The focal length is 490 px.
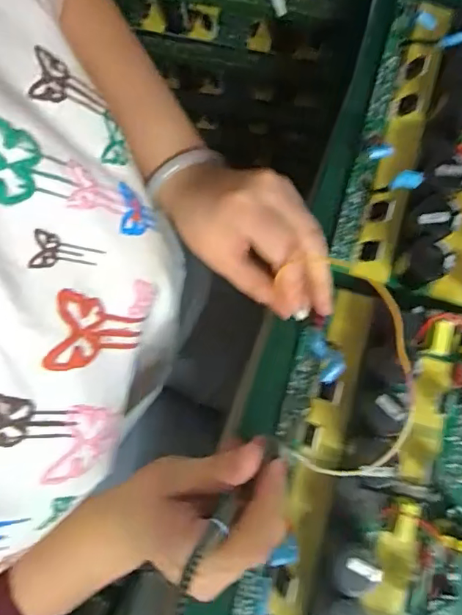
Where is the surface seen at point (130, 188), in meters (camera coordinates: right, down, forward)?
(-0.057, -0.071, 0.289)

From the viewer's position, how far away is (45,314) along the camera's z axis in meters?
0.253

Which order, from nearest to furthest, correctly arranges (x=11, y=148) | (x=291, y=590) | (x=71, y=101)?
(x=11, y=148)
(x=71, y=101)
(x=291, y=590)

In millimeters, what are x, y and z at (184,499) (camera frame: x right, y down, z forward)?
(-24, 105, 288)

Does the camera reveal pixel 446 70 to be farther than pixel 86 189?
Yes

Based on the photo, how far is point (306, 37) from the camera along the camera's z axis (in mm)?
594

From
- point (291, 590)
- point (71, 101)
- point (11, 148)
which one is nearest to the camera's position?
point (11, 148)

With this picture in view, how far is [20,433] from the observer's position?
0.862 ft

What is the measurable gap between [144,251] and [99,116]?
0.259 feet

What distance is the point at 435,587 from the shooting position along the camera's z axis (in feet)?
1.090

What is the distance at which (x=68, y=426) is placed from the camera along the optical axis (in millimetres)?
279

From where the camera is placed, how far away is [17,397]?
0.257 metres

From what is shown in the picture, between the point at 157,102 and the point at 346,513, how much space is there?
31.7 cm

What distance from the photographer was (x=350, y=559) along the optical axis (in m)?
0.298

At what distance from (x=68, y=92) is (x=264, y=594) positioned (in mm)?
329

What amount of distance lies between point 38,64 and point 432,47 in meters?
0.276

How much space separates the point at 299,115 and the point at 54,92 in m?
0.571

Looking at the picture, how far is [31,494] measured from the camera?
0.278m

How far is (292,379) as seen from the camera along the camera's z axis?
14.32 inches

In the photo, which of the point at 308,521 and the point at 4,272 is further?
the point at 308,521

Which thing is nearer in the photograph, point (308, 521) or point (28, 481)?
point (28, 481)

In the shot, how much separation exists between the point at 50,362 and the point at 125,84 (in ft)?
0.673

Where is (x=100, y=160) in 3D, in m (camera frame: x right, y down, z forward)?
(-0.070, -0.081, 0.270)
